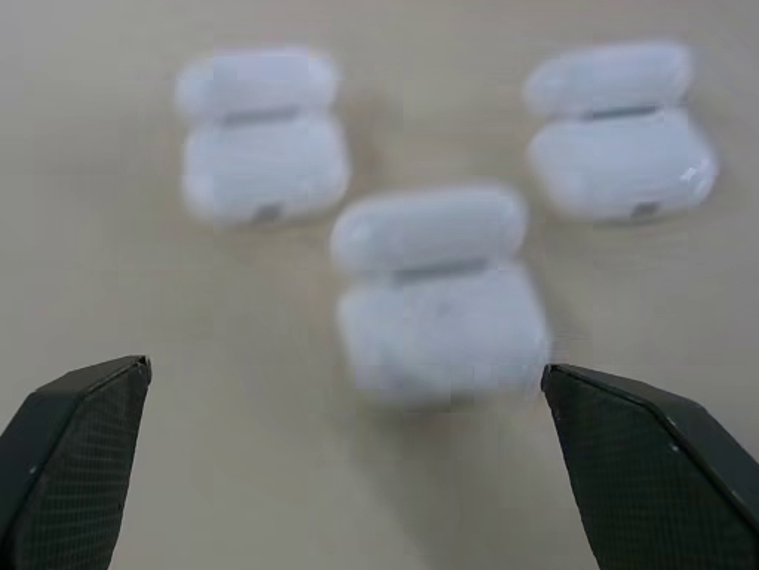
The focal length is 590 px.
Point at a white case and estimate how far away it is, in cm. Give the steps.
Pixel: (620, 186)
Endpoints: (538, 177), (715, 157)
Apparent size = sqrt((715 - 538)^2 + (177 - 157)^2) = 178 px
True size ≈ 5.0 cm
Depth = focal length * true size / apparent size = 590 * 5.0 / 178 = 16.6 cm
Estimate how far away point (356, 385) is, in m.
0.15
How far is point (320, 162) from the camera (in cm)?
17.4
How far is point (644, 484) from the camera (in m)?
0.07
